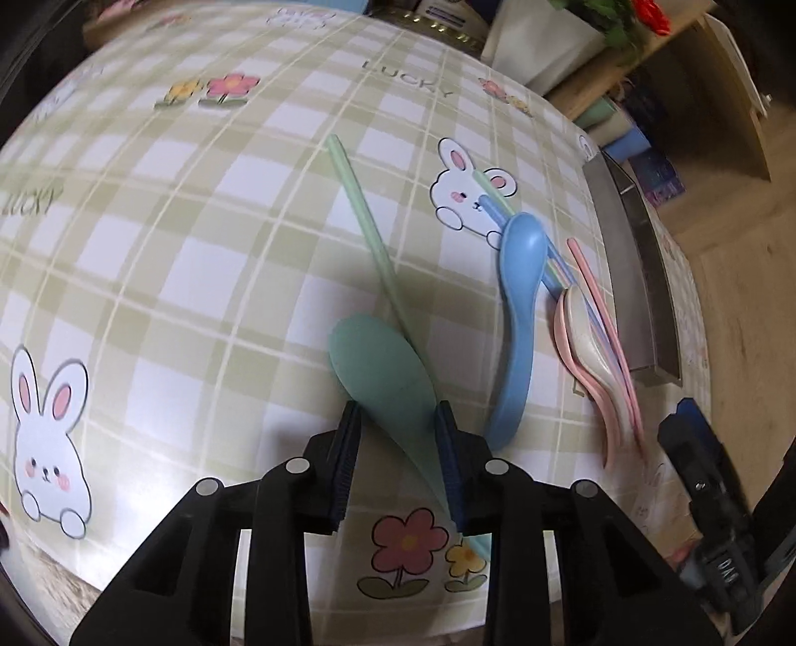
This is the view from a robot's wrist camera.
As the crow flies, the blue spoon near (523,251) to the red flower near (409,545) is 18.1 cm.
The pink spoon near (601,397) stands 2.0 cm high.
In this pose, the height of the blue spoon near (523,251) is 2.0 cm.
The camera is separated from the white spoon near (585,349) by 17.5 cm.
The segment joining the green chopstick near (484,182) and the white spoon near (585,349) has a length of 13.7 cm.
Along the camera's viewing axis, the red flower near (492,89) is 27.8 cm out.
